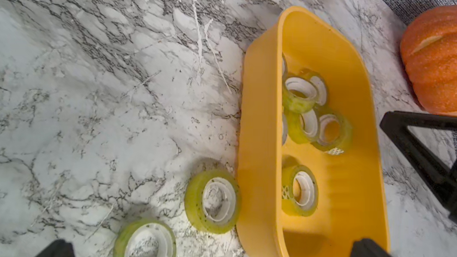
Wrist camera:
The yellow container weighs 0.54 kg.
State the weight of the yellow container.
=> The yellow container weighs 0.54 kg.
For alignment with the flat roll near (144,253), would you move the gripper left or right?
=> Left.
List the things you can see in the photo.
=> There are several rolls of tape, a yellow container, an orange pumpkin-like object, a marble-patterned surface and some black gripper parts.
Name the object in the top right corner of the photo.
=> It is an orange, ribbed object that looks like a pumpkin.
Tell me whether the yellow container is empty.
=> No, there are rolls of tape inside the yellow container.
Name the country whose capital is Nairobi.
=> Kenya
